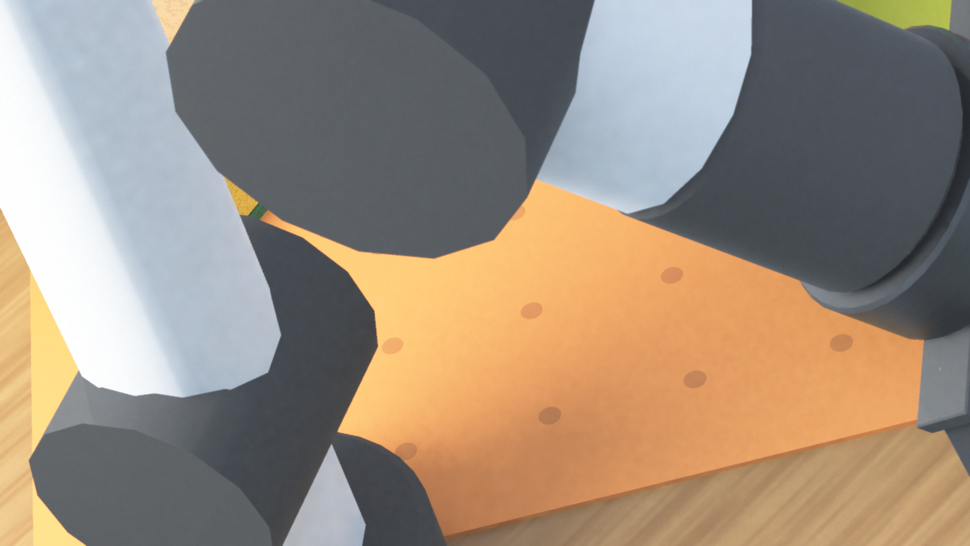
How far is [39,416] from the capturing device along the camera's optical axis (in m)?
1.206

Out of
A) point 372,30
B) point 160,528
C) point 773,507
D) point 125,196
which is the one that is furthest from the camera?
point 773,507

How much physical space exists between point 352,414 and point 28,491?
0.126m

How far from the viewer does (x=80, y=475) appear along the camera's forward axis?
1.003 metres

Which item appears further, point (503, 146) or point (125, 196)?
point (125, 196)

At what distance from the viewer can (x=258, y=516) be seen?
98.5cm

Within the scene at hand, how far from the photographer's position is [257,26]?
2.204 feet

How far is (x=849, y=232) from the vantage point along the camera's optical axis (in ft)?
2.446

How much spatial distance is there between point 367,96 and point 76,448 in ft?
1.128

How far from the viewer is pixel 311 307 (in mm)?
1017

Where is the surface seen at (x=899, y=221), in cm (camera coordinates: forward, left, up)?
(74.7, -9.8, 1.2)

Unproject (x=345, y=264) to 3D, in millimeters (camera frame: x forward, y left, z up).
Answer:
(1224, 54, 3)

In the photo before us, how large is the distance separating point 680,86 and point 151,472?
330mm

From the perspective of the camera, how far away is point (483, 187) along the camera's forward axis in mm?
686

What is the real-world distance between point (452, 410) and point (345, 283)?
0.141 metres

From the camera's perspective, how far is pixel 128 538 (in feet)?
3.353

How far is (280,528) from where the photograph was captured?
999 mm

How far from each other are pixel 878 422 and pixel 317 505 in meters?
0.204

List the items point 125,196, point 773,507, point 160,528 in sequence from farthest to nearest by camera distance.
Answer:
point 773,507 → point 160,528 → point 125,196

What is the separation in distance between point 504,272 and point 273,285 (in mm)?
202

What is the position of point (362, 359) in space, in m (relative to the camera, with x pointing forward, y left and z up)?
(1.042, 0.040, -0.029)

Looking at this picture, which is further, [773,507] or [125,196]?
[773,507]

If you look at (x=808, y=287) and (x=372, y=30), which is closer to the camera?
(x=372, y=30)
